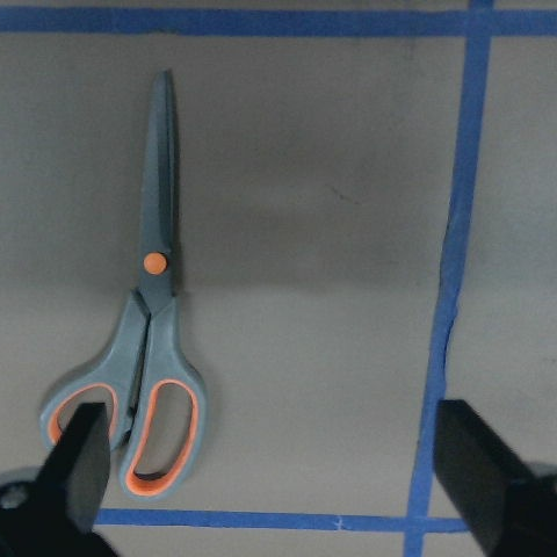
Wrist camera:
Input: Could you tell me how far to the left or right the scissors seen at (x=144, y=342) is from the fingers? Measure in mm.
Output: Should be 53mm left.
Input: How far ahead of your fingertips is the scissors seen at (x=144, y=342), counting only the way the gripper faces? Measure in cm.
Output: 8.6cm from the fingertips.
